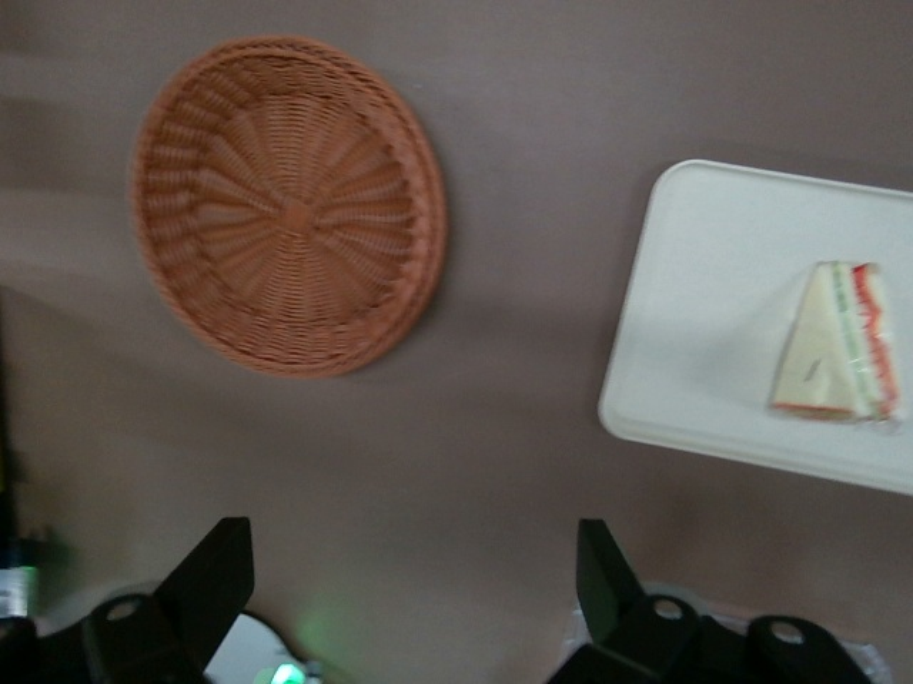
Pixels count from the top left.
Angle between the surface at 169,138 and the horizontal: 57 deg
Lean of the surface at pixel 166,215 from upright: 35 deg
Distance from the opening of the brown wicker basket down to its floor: 4.6 cm
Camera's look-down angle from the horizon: 73 deg
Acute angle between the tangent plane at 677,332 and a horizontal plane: 0 deg
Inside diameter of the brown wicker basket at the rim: 27.4 cm
